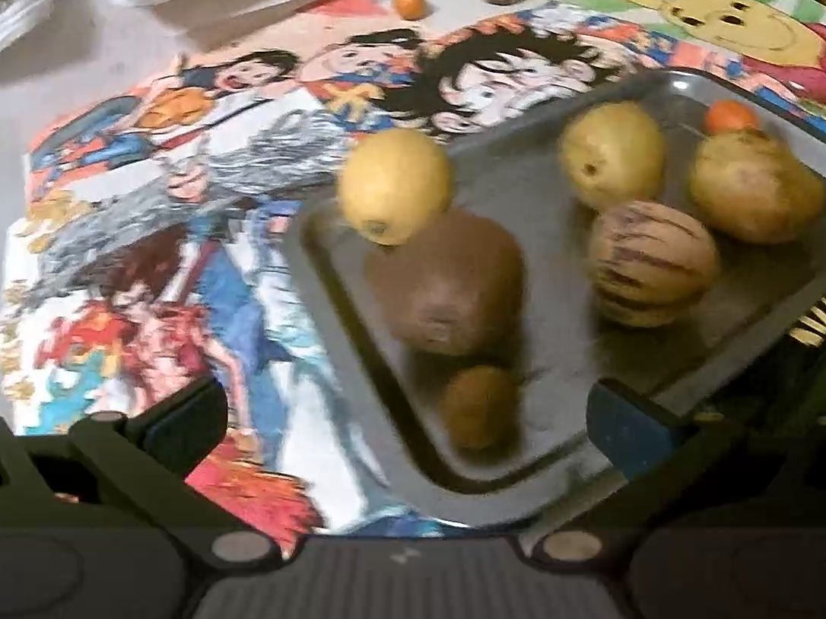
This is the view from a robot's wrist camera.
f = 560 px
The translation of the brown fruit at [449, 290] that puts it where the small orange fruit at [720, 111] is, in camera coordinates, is 16.5 cm to the right, 9.3 cm up and 8.1 cm forward.
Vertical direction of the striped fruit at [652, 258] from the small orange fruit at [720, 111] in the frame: down
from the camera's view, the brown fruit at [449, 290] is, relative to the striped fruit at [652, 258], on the left.
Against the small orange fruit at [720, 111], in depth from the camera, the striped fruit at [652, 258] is closer.
